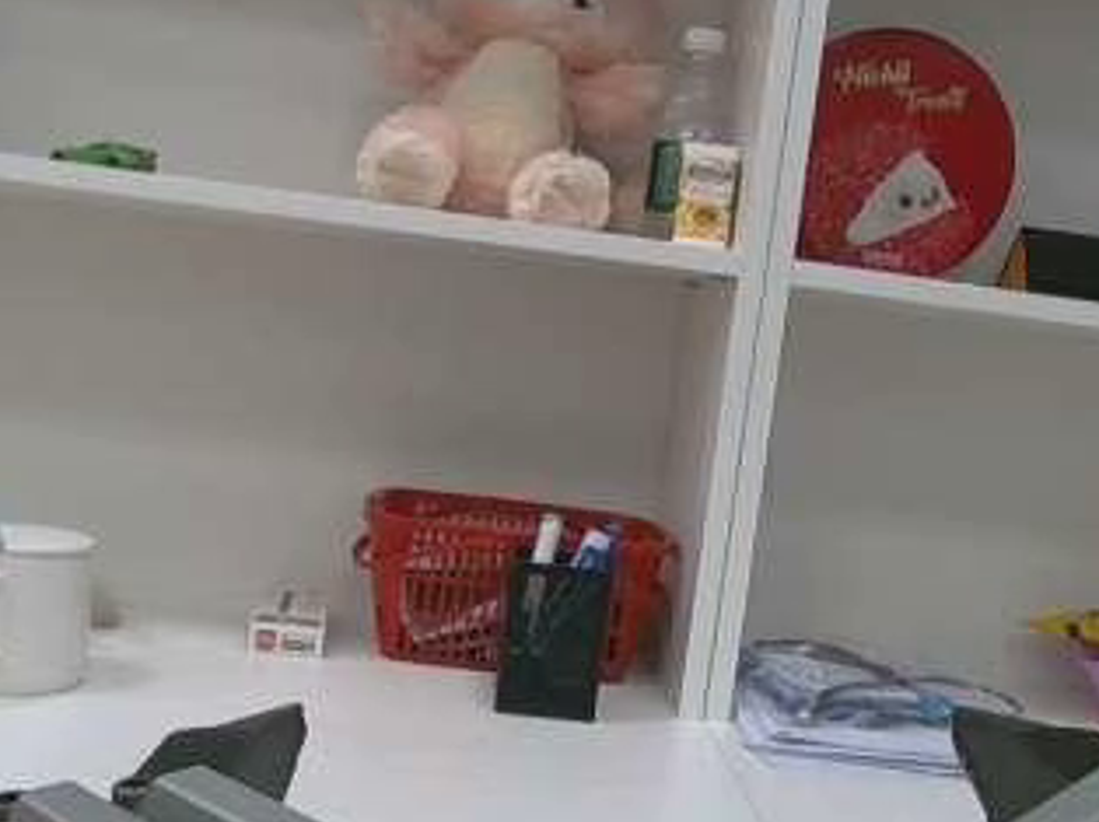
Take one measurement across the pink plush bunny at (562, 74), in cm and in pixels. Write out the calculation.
Real size: about 22.5 cm
Edge pixels: (381, 51), (662, 88)
Size in the image = sqrt((662 - 381)^2 + (88 - 51)^2) = 283 px
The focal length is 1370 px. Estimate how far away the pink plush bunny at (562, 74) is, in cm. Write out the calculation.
Distance from the camera = focal length * real size / size in the image = 1370 * 22.5 / 283 = 108.9 cm
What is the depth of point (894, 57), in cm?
115.4
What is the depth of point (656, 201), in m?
1.088
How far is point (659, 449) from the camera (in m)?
1.240
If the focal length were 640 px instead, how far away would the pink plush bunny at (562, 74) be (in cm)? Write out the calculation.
Distance from the camera = focal length * real size / size in the image = 640 * 22.5 / 283 = 50.9 cm
